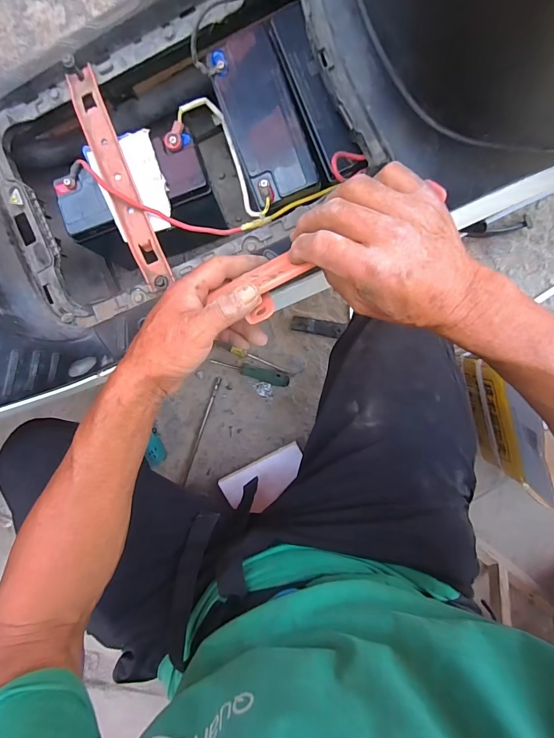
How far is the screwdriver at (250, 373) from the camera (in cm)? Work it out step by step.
Edge pixels: (210, 359), (289, 385)
True span across the view ≈ 17.0 cm
Apparent span = sqrt((289 - 210)^2 + (385 - 359)^2) = 83 px
Focal length ≈ 370 px
Distance from the camera = focal length * true span / apparent span = 370 * 17.0 / 83 = 75.8 cm
